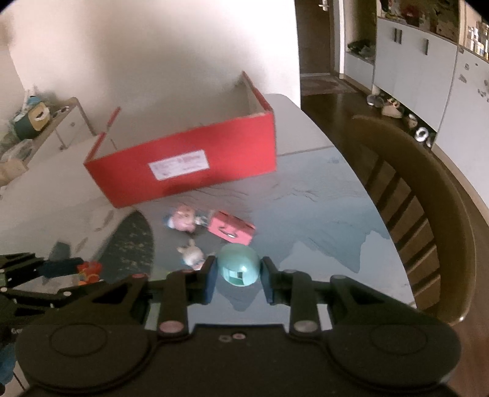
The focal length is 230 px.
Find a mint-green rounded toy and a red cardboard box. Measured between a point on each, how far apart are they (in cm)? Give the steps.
Mint-green rounded toy: at (238, 262), depth: about 13.0 cm
Red cardboard box: at (237, 148), depth: about 30.7 cm
Difference in the image plane: about 11.4 cm
Depth difference = 30.7 - 13.0 = 17.7 cm
Straight-line distance = sqrt(difference in the image plane^2 + depth difference^2) = sqrt(11.4^2 + 17.7^2) = 21.1 cm
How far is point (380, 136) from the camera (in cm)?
38.2
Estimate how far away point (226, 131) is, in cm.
28.1
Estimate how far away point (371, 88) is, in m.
1.984
